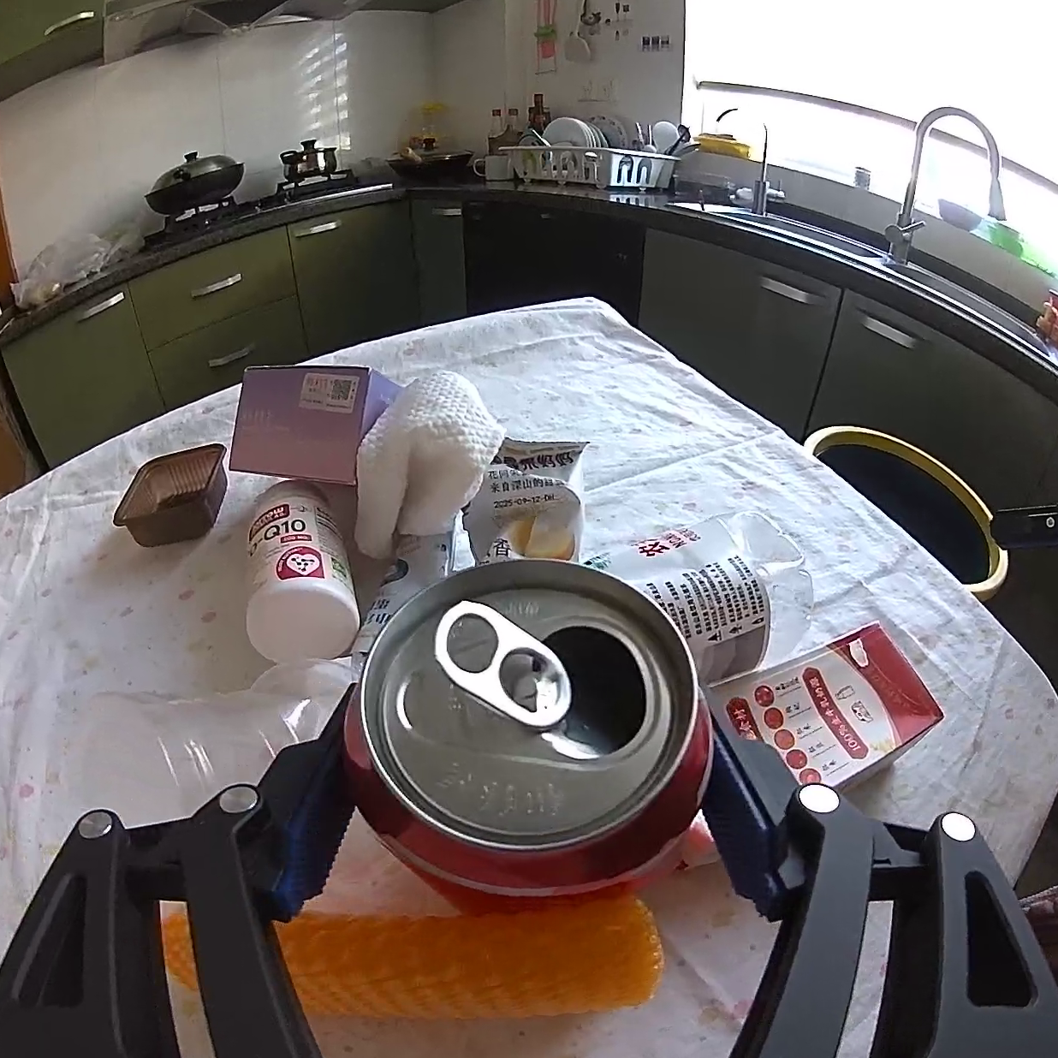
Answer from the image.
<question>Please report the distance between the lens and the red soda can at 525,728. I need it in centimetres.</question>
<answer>8.1 cm</answer>
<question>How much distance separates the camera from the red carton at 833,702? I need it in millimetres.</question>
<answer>160 mm</answer>
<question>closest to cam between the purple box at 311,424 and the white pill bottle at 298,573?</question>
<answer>The white pill bottle</answer>
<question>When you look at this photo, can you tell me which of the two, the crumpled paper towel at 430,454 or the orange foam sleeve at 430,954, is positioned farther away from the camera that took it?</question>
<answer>The crumpled paper towel</answer>
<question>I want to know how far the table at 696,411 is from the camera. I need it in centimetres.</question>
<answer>36.6 cm</answer>
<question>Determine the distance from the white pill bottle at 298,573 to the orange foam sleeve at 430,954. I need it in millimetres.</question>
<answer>141 mm</answer>
